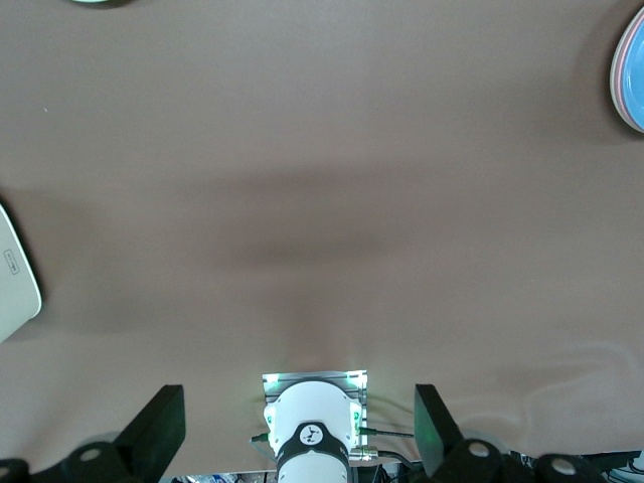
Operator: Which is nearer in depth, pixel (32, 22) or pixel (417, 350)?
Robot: Pixel (32, 22), by the look of it.
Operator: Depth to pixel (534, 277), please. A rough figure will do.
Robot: It's about 65 cm away.
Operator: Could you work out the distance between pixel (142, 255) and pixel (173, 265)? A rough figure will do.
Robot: Straight line: 5 cm.
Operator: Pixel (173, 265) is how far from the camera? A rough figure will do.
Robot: Roughly 62 cm from the viewpoint.
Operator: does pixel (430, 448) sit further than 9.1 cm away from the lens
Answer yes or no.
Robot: Yes
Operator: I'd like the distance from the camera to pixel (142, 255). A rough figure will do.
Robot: Roughly 61 cm from the viewpoint.
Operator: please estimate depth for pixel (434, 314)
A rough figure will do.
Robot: Roughly 68 cm from the viewpoint.
